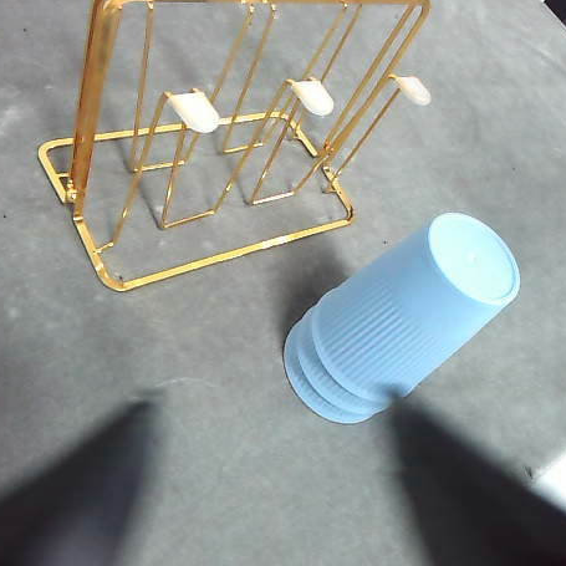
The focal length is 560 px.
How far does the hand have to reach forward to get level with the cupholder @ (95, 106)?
~22 cm

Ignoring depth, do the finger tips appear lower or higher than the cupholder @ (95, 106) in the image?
lower

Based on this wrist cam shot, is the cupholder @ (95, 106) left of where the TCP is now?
yes

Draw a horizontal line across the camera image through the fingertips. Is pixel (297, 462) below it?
yes

